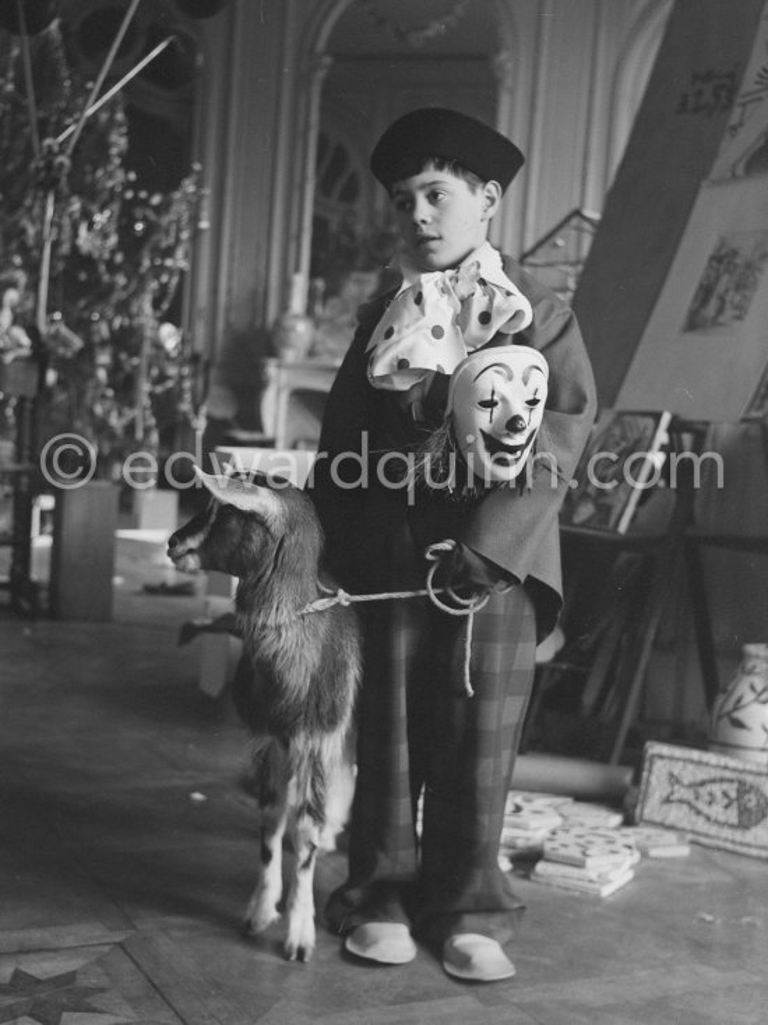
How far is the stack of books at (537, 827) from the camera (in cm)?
292.2
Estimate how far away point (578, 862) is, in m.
2.713
